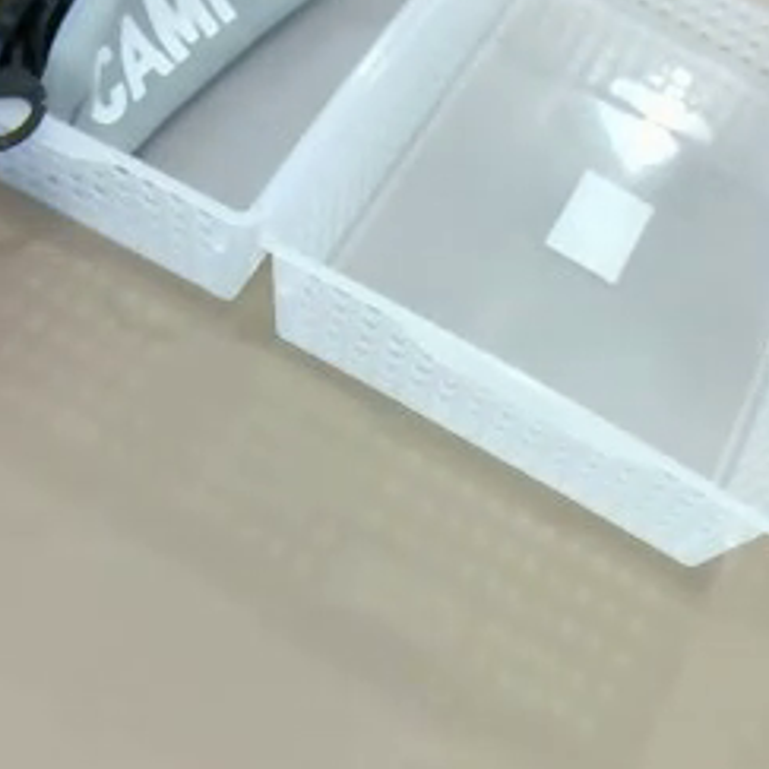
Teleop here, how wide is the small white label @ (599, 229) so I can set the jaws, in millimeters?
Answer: 34 mm
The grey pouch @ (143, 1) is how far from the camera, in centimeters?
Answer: 43.4 cm
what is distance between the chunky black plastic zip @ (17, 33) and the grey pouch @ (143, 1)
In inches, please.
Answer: 2.5 in
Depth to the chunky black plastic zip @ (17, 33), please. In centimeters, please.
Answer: 39.5 cm
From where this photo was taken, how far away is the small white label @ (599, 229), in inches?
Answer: 19.2 in
